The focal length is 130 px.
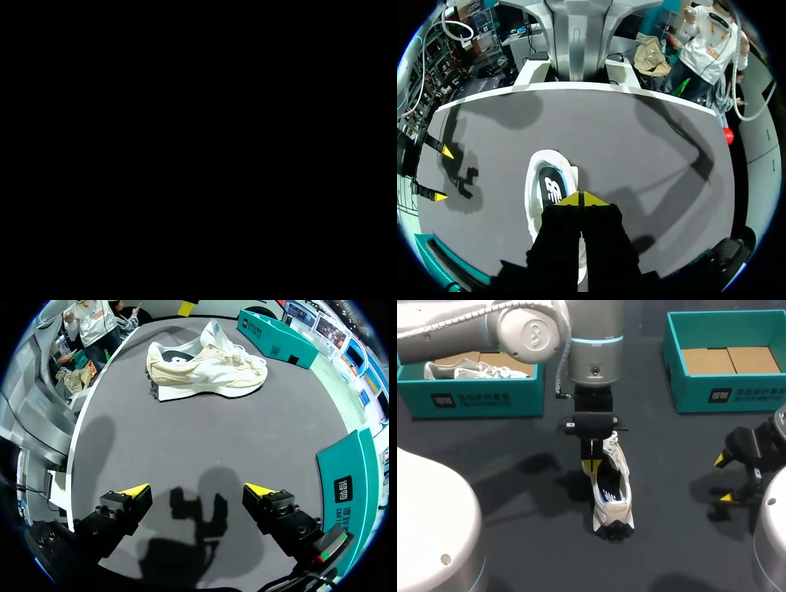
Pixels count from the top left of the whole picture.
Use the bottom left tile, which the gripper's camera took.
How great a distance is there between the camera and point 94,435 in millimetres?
239

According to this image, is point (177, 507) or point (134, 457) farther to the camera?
point (134, 457)

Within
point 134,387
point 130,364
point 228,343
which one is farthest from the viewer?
point 130,364

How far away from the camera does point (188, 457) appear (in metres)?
0.221

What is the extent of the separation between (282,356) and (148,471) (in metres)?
0.604

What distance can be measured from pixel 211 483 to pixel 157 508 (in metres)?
0.101

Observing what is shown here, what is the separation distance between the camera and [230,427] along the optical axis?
24.5cm

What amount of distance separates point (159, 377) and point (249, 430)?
7.99 inches

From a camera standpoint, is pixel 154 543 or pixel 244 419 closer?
pixel 154 543

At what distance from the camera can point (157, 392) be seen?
25.8 centimetres

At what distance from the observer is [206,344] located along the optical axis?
0.178m

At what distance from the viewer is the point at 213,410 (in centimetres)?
26.0

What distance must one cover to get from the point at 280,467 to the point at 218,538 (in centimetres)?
17.2

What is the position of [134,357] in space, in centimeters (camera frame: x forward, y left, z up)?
(36.8, 23.4, 30.8)

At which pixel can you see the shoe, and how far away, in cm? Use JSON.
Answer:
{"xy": [206, 364], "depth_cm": 19.9}

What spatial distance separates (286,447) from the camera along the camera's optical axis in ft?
0.745

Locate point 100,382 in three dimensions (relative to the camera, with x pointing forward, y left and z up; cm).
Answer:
(32.1, 33.8, 19.8)

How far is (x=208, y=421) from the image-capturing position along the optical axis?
0.250m
